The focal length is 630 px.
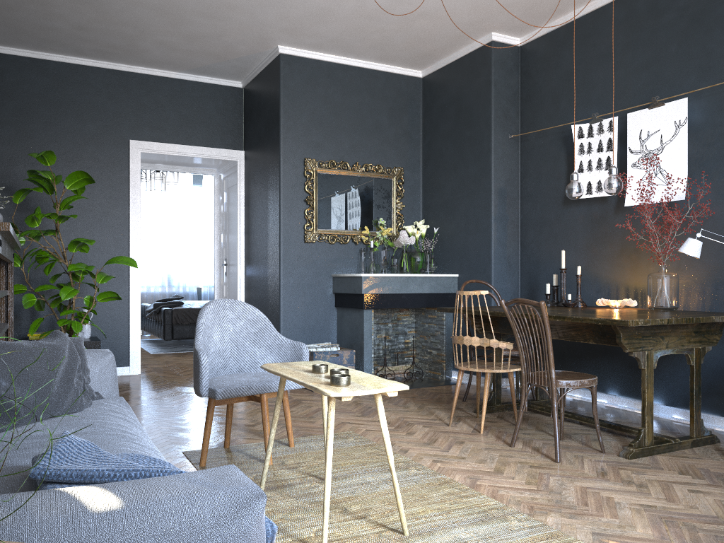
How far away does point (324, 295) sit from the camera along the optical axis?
19.0 feet

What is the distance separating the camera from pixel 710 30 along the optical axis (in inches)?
153

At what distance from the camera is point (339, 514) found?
7.97 feet

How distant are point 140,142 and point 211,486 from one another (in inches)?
226

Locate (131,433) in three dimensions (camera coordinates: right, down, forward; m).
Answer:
(-0.79, 0.52, 2.15)

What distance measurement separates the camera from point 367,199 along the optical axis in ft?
19.6

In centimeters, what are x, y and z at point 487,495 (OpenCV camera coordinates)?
(53, 91, 266)

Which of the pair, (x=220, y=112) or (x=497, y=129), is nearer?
(x=497, y=129)

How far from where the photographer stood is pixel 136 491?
0.93m

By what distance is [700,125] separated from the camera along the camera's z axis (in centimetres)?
396

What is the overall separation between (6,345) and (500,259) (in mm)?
4048

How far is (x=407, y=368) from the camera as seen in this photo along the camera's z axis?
19.0 ft

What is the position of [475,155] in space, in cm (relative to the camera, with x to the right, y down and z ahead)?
(100, -111, 552)

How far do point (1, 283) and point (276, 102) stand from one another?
8.95 ft

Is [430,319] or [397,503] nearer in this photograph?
[397,503]

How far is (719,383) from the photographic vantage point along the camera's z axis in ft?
12.6

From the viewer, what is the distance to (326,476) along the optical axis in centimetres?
213

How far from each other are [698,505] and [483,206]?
329 cm

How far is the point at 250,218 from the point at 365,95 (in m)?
1.68

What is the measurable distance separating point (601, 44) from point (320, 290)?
3.05 meters

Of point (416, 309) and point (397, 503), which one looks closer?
point (397, 503)

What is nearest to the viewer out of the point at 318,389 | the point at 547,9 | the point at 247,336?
the point at 318,389

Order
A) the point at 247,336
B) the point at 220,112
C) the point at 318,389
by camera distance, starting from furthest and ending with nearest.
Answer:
1. the point at 220,112
2. the point at 247,336
3. the point at 318,389
